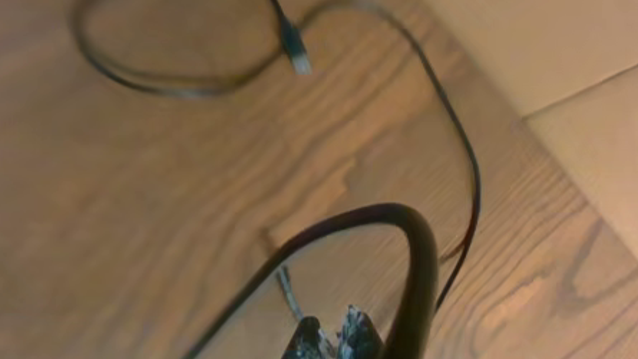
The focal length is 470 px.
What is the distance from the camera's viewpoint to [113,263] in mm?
340

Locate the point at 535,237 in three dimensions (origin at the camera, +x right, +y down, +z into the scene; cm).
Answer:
(20.3, 5.5, 43.1)

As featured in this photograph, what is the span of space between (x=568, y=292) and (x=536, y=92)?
18.8 cm

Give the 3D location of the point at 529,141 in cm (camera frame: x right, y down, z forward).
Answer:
(20.3, -3.6, 44.7)

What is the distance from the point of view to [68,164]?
1.132 feet

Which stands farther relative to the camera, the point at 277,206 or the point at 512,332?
the point at 512,332

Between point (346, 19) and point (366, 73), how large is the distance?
53 millimetres

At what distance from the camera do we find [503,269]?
0.417 meters

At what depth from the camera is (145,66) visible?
1.219 ft

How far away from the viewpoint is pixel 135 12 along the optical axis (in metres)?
0.377

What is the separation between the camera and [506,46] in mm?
404

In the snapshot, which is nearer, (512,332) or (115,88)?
(115,88)

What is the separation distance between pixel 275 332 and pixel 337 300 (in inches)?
2.17

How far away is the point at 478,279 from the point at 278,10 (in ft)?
0.961

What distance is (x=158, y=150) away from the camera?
362mm

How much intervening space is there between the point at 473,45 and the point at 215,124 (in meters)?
0.247

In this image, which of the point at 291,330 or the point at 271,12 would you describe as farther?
the point at 271,12

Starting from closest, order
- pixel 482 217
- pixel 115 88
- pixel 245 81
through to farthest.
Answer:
pixel 115 88 → pixel 245 81 → pixel 482 217

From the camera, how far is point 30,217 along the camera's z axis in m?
0.333

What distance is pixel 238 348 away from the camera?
35.1 centimetres

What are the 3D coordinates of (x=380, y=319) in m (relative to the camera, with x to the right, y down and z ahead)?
(0.051, 0.116, 0.381)

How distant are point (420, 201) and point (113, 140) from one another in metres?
0.256

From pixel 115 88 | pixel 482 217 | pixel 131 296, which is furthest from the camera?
pixel 482 217
